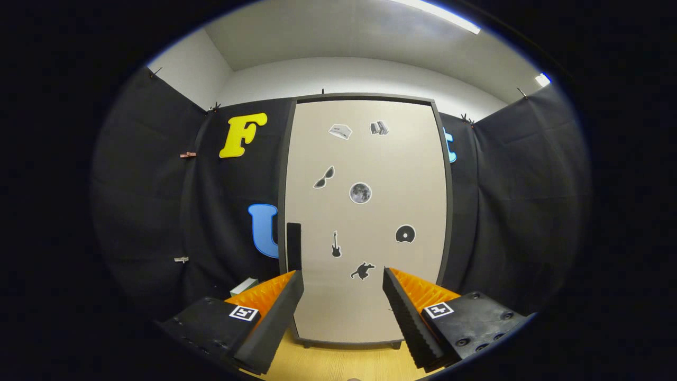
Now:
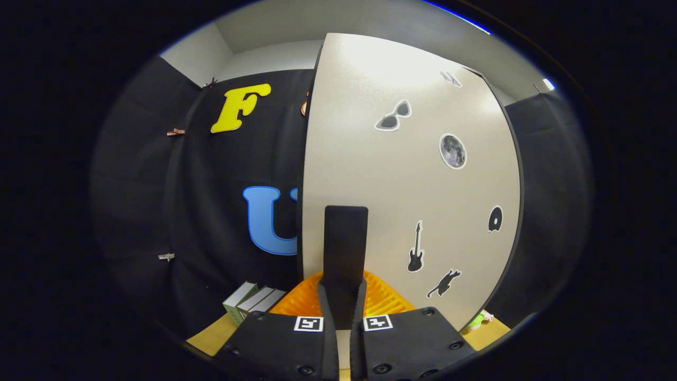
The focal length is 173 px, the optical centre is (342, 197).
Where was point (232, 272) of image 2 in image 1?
[238, 273]
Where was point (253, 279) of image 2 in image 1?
[255, 276]
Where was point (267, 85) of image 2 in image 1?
[264, 115]
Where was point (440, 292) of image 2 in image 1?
[361, 276]
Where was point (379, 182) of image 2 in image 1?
[314, 210]
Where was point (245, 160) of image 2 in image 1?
[249, 182]
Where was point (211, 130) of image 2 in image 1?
[220, 155]
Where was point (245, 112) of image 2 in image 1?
[247, 140]
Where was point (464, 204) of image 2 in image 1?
[373, 222]
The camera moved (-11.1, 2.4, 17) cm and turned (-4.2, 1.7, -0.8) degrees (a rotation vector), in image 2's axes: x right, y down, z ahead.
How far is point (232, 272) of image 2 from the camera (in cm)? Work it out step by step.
Same point in image 1: (238, 273)
Lens distortion: too large to triangulate
Estimated depth ≈ 65.2 cm
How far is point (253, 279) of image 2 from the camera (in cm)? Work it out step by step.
Same point in image 1: (255, 276)
Lens distortion: too large to triangulate
Estimated depth ≈ 66.2 cm
